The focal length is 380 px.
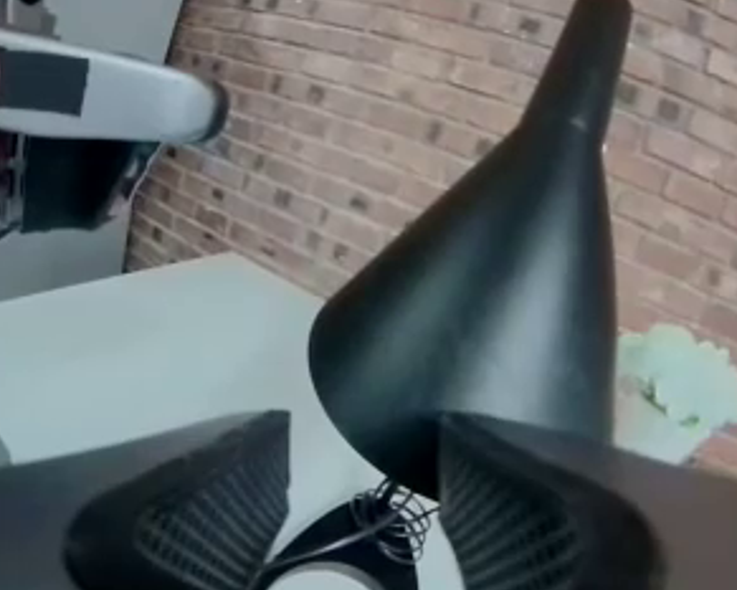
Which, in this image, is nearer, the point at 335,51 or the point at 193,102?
the point at 193,102

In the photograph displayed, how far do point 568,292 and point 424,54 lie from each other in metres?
0.648

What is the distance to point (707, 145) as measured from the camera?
1.619 feet

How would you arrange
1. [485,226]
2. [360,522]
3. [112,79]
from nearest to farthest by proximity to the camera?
[112,79] → [485,226] → [360,522]

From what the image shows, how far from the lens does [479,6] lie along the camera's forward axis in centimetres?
54.8

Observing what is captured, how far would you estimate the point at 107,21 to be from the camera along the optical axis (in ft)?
1.816

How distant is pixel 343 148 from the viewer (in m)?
0.719

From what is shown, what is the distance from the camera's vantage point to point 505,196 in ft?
0.465

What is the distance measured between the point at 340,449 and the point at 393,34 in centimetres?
71.1

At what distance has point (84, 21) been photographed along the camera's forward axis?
1.678 ft

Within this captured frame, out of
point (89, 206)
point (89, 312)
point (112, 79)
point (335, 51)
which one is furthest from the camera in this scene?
point (335, 51)

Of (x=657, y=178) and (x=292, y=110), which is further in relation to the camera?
(x=292, y=110)

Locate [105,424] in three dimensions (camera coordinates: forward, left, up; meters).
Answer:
(0.393, 0.300, -0.160)

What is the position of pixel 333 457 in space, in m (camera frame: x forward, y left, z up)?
(0.485, 0.044, -0.209)

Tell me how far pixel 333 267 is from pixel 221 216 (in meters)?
0.315

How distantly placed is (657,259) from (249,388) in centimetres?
70.2

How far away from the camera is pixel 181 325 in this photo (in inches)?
23.25

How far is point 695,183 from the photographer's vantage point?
0.521 meters

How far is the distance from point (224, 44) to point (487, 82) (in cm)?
62.0

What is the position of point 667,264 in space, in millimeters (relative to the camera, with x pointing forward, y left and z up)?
(578, -528, 33)

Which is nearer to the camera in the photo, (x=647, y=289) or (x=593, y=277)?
(x=593, y=277)

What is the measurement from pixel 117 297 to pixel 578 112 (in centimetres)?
67.2

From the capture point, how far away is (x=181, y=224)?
3.033ft
